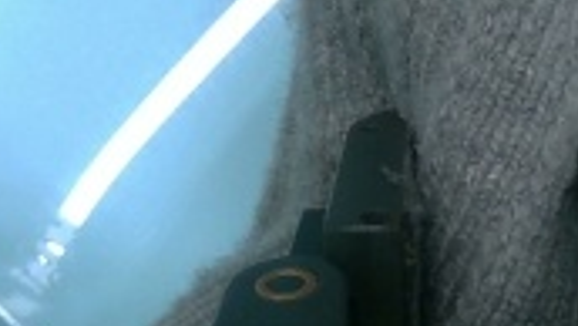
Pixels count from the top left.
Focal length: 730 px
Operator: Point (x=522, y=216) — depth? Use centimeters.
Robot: 9.3 centimeters
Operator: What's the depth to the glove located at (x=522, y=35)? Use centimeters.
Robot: 9.8 centimeters
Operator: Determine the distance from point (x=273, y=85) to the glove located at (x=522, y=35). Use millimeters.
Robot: 79 millimeters
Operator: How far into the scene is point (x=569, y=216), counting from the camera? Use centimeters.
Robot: 9.3 centimeters
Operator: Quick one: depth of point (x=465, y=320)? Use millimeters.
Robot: 93 millimeters
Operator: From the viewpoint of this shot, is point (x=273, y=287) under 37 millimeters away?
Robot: no
